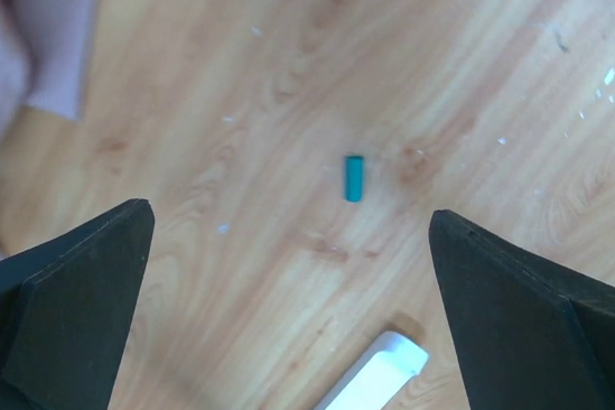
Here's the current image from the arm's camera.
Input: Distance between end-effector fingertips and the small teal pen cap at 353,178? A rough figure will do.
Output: Close to 18 centimeters.
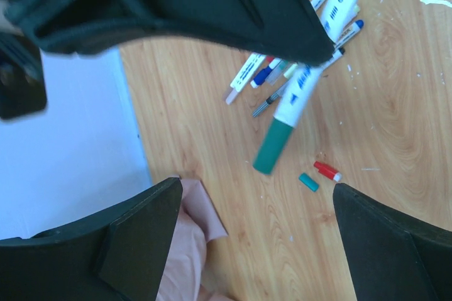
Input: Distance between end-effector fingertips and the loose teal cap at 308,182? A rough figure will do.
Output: Close to 26 centimeters.
